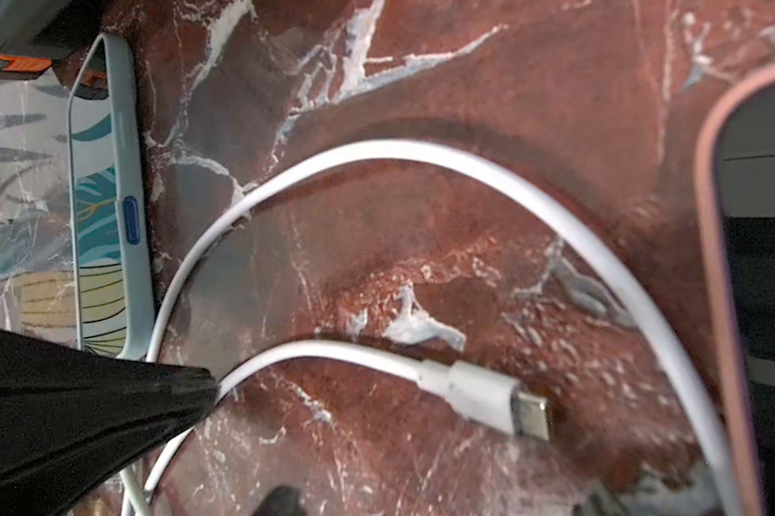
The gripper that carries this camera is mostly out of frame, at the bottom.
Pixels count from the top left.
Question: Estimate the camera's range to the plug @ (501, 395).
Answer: around 109 mm

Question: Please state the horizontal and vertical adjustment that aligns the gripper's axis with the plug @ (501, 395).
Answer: 12 mm to the right and 8 mm up

